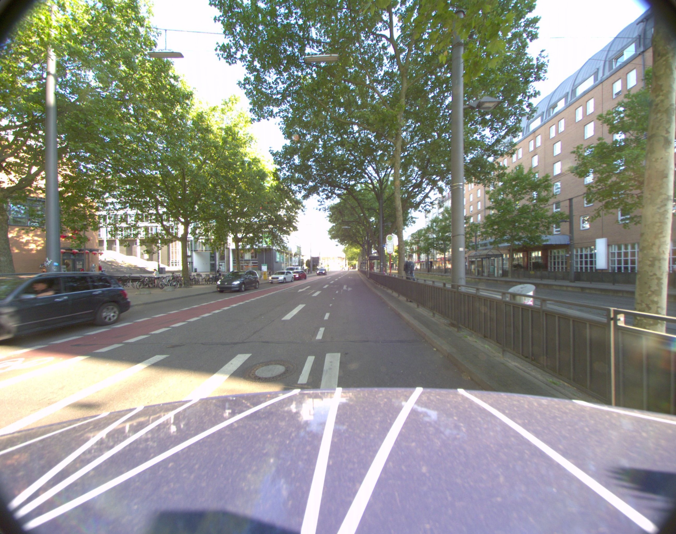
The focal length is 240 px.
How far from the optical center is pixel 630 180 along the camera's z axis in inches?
550

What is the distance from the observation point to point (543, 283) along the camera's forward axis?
1752cm

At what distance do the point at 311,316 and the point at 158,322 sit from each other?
5.17 metres

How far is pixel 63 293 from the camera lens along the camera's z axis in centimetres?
616

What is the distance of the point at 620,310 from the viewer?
8694 millimetres

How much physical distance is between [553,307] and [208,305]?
50.6ft

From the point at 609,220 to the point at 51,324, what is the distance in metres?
43.2

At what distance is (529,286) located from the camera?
17.9 m

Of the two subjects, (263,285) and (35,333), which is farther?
(263,285)

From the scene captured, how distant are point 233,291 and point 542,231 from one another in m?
28.0

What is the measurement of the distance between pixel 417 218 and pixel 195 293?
38145 millimetres

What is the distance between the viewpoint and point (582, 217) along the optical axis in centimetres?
2993

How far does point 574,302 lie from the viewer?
10.7 m

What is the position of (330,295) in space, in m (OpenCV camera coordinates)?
(-0.54, 1.55, 14.38)

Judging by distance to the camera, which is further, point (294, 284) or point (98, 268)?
point (98, 268)

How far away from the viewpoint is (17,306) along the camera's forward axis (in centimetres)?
522

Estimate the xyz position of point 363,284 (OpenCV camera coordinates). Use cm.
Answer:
(229, 138, 2237)

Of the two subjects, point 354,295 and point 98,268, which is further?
point 98,268

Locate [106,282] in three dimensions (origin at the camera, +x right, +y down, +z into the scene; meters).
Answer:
(-7.26, 0.39, 7.41)

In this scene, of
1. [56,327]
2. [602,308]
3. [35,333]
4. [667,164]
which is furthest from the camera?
[602,308]

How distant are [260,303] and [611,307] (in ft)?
48.9

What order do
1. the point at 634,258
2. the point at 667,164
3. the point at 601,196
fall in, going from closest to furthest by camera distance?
the point at 667,164 → the point at 601,196 → the point at 634,258

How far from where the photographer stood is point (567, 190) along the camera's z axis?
1244 inches
